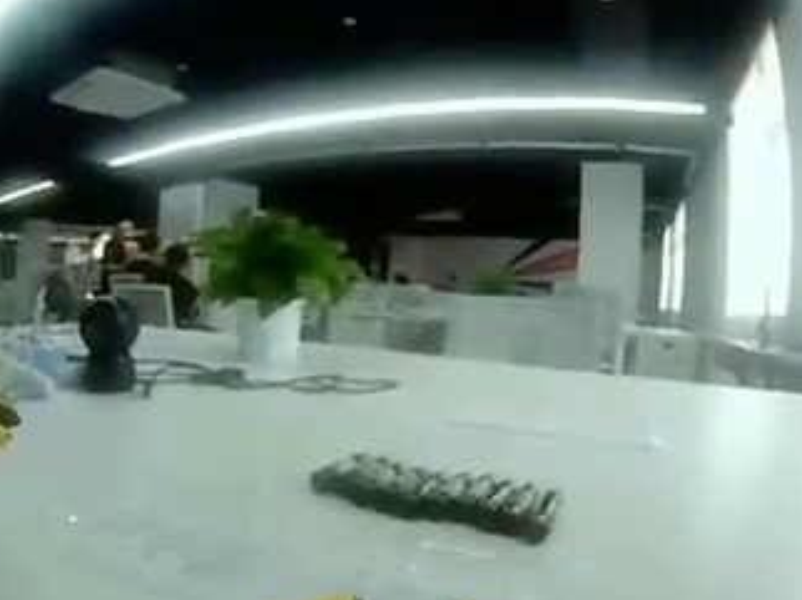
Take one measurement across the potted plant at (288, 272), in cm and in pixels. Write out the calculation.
Real size ≈ 26.3 cm
Edges: (232, 304), (343, 243)
Size in pixels = √((343 - 232)² + (304 - 243)²) = 127 px
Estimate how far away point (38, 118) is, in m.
3.94
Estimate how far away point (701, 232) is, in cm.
437.1
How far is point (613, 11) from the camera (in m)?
2.81
